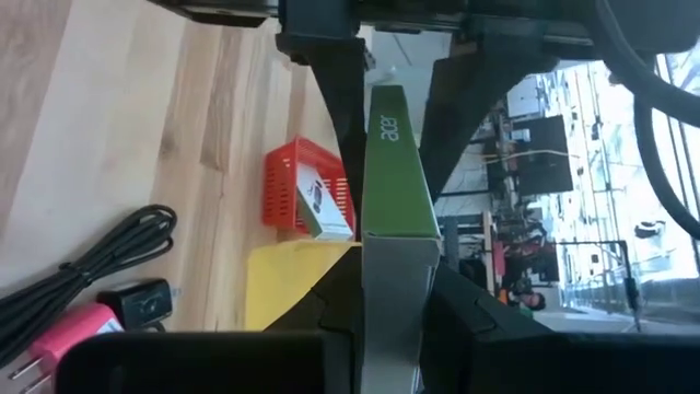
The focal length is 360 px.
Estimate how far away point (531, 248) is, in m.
3.192
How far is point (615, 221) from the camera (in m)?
3.121
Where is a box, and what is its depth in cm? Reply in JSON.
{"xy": [399, 224], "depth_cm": 7.4}
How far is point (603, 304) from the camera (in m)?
3.040
